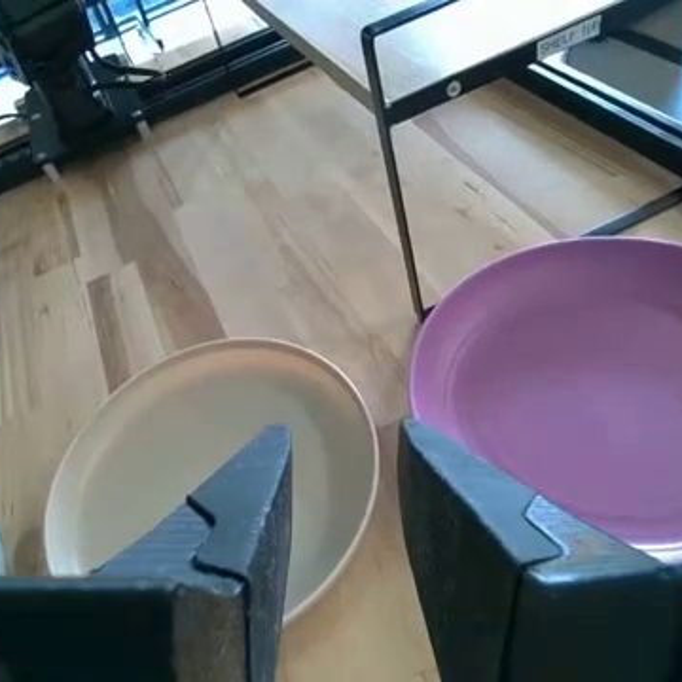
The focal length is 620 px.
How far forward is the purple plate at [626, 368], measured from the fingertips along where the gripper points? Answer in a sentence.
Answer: The along-axis distance from the fingertips to the purple plate at [626, 368] works out to 20.1cm.
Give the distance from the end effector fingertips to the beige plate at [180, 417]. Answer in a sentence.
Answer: Measured at the fingertips, my distance to the beige plate at [180, 417] is 28.4cm.
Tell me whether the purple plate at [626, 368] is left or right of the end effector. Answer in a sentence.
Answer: The lateral correction needed for the purple plate at [626, 368] is to the right.
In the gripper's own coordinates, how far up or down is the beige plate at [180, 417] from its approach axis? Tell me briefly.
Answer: The gripper should go 12.2cm down.
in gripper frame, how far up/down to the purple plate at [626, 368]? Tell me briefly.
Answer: It's 7.0cm down in the gripper's frame.
